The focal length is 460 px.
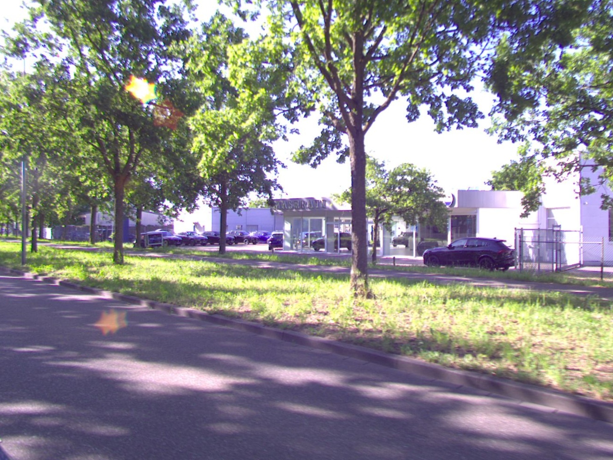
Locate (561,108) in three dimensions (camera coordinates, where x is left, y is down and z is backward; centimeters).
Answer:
(-671, -309, -1151)

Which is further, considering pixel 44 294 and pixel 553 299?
pixel 44 294

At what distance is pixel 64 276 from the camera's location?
14986 millimetres

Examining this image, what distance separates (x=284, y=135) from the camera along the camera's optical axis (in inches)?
393

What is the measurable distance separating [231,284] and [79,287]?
406cm

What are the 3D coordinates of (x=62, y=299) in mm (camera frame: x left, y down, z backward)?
(5467, 1519, -11191)

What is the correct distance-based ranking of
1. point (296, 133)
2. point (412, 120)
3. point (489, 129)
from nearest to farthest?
point (296, 133) → point (412, 120) → point (489, 129)

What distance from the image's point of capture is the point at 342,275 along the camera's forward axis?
14234 millimetres

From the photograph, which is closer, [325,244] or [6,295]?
[6,295]

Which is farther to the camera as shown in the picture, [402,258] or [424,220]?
[402,258]

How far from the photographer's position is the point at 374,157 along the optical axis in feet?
60.6

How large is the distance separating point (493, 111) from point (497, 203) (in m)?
23.3

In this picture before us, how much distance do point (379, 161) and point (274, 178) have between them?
1008 cm

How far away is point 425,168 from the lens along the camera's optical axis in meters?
20.1

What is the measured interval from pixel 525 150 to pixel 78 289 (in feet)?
43.9

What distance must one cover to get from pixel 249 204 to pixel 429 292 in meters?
20.1

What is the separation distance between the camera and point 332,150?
1187 cm

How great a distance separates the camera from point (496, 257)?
2061 centimetres

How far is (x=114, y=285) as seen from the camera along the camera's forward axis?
12.1 metres

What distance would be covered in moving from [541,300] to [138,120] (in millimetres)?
12901

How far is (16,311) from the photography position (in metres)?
9.51

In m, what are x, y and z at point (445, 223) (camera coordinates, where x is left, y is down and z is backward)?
(-5.20, -0.22, -16.89)

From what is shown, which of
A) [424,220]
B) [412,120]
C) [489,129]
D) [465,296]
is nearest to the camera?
[465,296]
